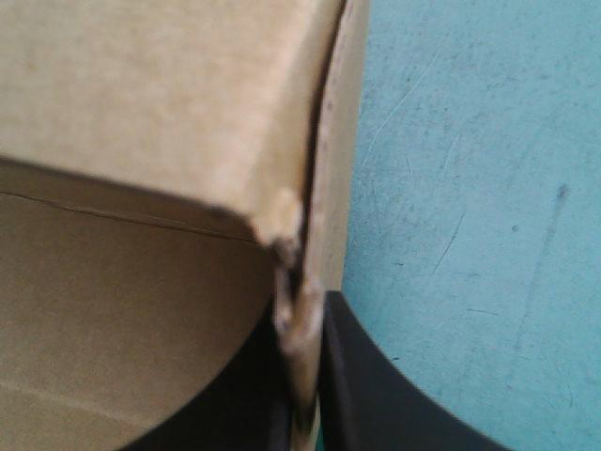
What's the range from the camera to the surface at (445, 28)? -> 12.3 inches.
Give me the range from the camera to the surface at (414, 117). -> 11.9 inches.
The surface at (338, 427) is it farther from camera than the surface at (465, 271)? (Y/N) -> N.
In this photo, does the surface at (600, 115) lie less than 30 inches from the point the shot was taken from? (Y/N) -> Y.
